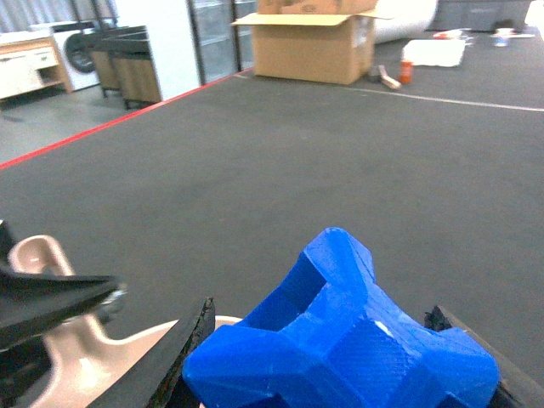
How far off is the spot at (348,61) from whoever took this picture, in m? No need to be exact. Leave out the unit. 1.26
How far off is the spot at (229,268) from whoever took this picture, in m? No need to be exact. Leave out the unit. 0.51
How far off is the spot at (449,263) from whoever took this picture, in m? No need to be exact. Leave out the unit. 0.51
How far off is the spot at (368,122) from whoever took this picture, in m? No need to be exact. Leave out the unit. 0.97
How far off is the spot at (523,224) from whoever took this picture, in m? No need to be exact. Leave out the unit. 0.57
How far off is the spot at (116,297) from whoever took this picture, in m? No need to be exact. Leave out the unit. 0.21
